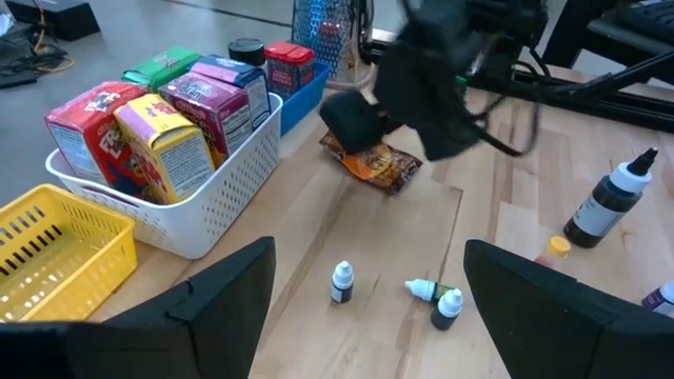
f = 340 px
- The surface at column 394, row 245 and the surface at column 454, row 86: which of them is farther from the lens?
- the surface at column 394, row 245
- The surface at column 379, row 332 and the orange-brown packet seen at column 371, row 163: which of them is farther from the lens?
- the orange-brown packet seen at column 371, row 163
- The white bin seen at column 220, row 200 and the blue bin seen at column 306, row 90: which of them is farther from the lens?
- the blue bin
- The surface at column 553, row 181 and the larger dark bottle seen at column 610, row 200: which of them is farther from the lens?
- the surface at column 553, row 181
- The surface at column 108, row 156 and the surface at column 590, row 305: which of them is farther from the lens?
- the surface at column 108, row 156
